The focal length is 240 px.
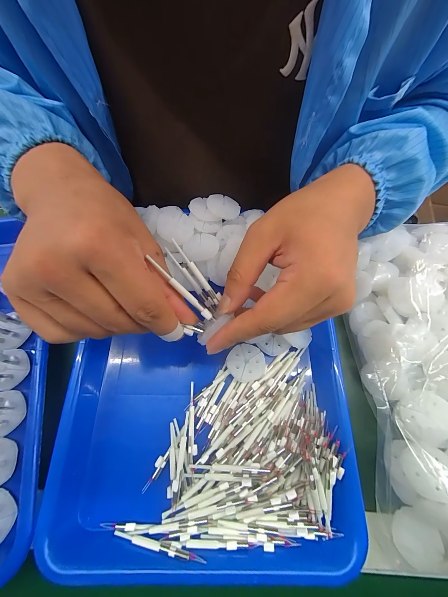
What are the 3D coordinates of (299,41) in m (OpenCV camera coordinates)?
(0.051, -0.173, 0.159)

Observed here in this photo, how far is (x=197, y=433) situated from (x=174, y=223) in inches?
8.14

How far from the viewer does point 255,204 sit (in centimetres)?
27.5

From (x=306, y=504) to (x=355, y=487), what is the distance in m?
0.041

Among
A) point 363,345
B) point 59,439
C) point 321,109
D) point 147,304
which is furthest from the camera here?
point 363,345

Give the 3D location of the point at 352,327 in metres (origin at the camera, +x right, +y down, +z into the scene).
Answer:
(0.139, 0.032, 0.254)

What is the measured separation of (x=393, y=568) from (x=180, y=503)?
0.583 feet

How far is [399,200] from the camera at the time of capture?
0.191 meters

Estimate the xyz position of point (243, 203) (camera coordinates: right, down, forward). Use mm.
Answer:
(23, -112, 276)

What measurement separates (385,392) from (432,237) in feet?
0.667

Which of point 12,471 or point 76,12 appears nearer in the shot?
point 76,12

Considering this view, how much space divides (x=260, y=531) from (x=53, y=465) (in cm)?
17.0

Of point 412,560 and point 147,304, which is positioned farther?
point 412,560

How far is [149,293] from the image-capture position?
13.5 cm

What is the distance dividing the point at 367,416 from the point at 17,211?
0.362 meters

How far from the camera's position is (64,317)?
0.452 ft

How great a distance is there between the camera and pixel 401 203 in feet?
0.631

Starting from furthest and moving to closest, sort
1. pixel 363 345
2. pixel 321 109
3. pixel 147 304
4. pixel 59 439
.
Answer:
pixel 363 345
pixel 59 439
pixel 321 109
pixel 147 304

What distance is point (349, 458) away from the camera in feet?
0.637

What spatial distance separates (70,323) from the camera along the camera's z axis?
0.141 metres

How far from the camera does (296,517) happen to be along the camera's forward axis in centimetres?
18.3

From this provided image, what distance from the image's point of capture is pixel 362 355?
23.9cm

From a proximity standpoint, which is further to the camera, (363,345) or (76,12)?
(363,345)
